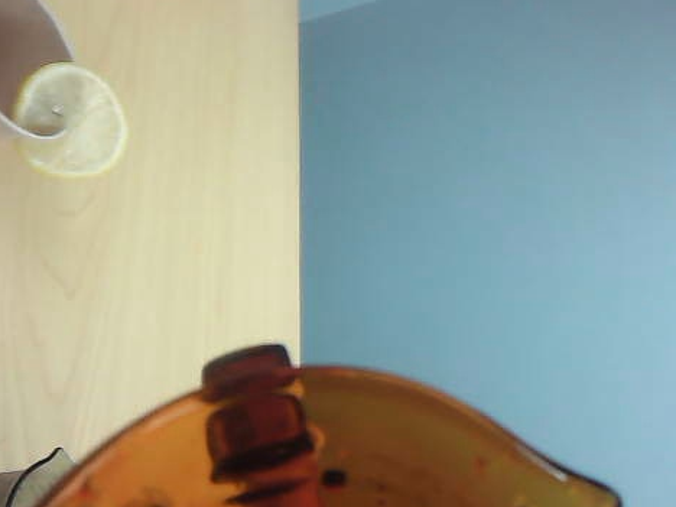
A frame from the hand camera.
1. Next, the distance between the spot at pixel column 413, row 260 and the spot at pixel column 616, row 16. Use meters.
Roughly 1.017 m.
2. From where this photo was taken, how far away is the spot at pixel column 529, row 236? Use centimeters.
Roughly 177.4 cm from the viewpoint.
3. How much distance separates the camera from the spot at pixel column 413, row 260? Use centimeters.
Depth: 187.0 cm.
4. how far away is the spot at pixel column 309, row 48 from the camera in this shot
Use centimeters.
It's about 244.4 cm away.
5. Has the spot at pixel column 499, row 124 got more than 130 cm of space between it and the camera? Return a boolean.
true
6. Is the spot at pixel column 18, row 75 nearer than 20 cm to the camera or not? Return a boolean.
false
